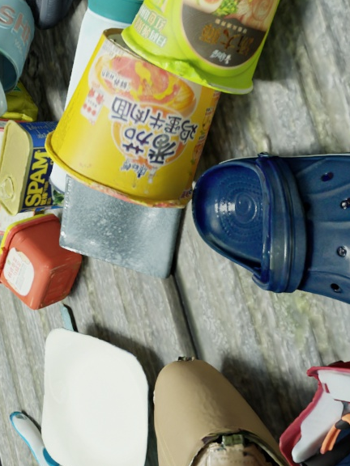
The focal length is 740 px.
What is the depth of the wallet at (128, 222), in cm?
71.6
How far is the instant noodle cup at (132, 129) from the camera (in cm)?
62.9
